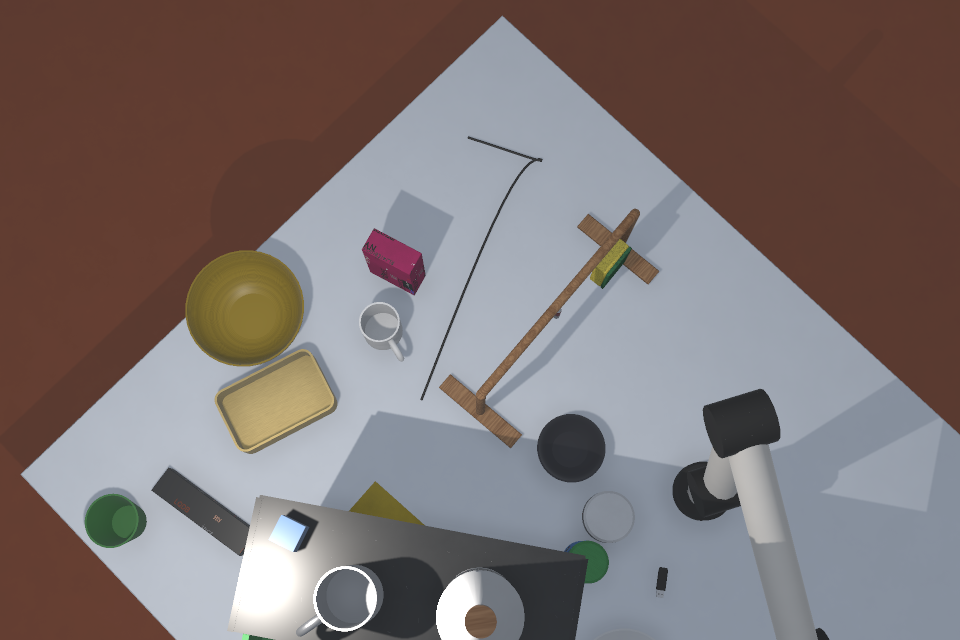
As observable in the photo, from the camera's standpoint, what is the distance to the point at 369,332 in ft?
6.651

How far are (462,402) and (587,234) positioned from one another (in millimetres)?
367

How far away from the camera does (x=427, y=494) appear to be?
1.980 meters

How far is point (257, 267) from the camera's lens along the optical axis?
2018 millimetres

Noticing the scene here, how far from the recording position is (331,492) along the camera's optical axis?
6.495ft

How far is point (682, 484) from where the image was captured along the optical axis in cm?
195.0

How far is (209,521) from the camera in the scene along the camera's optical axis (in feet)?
6.343

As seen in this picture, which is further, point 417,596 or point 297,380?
point 297,380

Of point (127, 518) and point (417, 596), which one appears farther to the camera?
point (127, 518)

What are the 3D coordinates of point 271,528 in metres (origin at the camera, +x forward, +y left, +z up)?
(1.414, 0.250, -0.250)

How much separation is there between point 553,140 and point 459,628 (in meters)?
1.159

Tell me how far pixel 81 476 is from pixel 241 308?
38.7cm

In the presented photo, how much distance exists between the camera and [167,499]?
6.364ft

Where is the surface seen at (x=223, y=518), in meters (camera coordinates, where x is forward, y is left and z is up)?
(1.934, 0.421, -0.326)

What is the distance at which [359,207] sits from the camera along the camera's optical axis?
2.074 meters

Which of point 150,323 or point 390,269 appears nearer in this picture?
point 390,269

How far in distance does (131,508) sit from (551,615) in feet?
2.889

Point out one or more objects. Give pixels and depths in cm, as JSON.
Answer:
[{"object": "box", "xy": [203, 510], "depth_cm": 193.7}]
